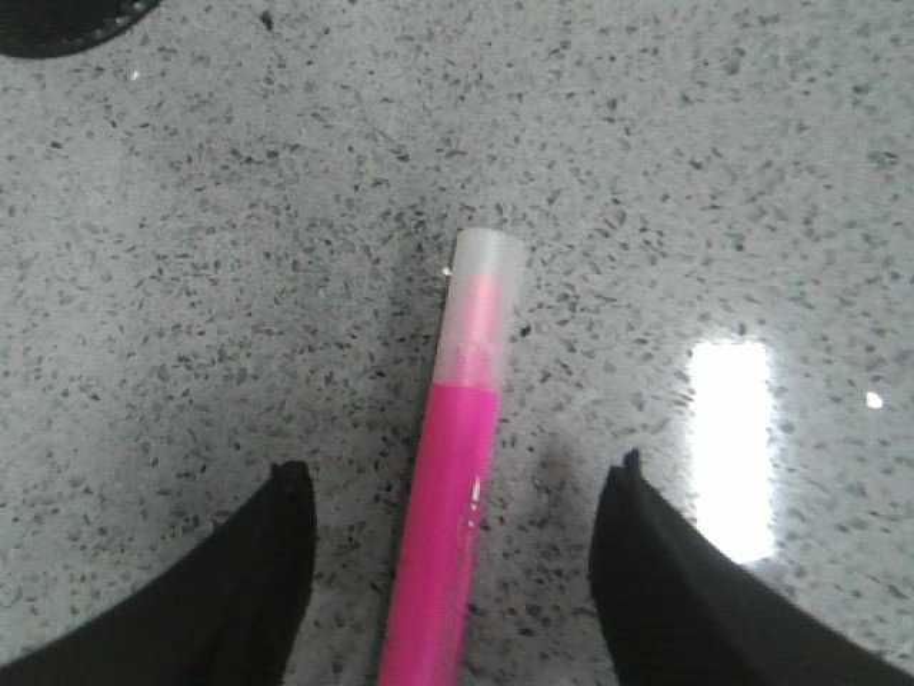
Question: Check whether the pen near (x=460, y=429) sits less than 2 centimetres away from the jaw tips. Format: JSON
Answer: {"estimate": false}

